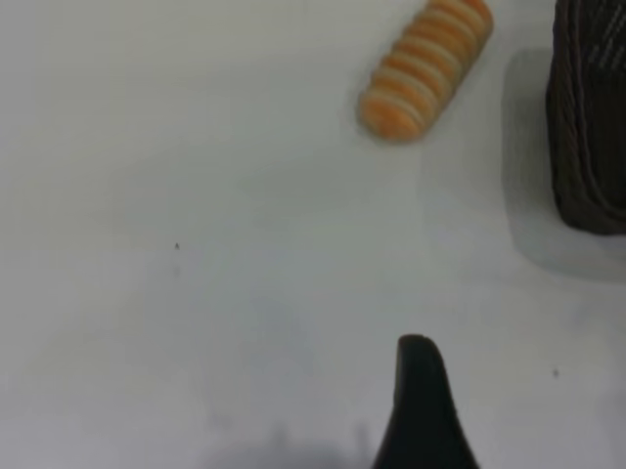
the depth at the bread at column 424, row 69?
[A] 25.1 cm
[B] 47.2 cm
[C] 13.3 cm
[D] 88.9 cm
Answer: B
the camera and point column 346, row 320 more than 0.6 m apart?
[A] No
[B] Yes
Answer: A
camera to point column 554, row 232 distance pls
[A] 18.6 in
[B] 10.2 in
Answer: A
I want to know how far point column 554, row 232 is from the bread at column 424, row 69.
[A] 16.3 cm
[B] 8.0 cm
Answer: A
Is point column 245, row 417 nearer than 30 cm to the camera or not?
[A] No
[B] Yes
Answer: A
